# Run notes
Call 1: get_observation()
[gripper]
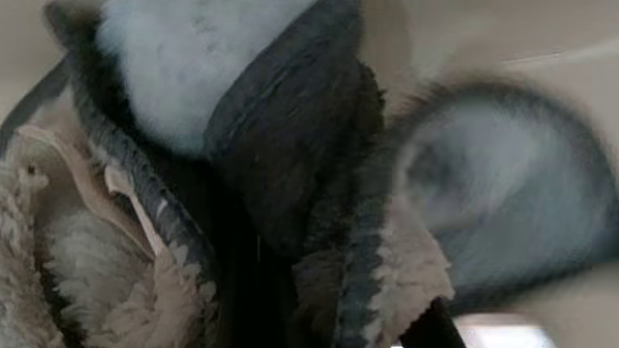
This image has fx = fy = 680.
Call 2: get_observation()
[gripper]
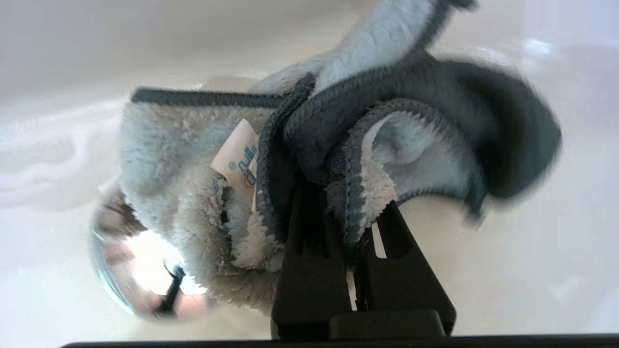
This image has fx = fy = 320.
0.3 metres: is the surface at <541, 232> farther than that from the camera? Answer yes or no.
no

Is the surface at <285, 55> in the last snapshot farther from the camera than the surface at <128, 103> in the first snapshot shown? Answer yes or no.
yes

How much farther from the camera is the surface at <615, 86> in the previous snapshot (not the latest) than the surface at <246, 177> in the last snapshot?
0.022 metres

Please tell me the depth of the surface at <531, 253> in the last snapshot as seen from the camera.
0.129 metres

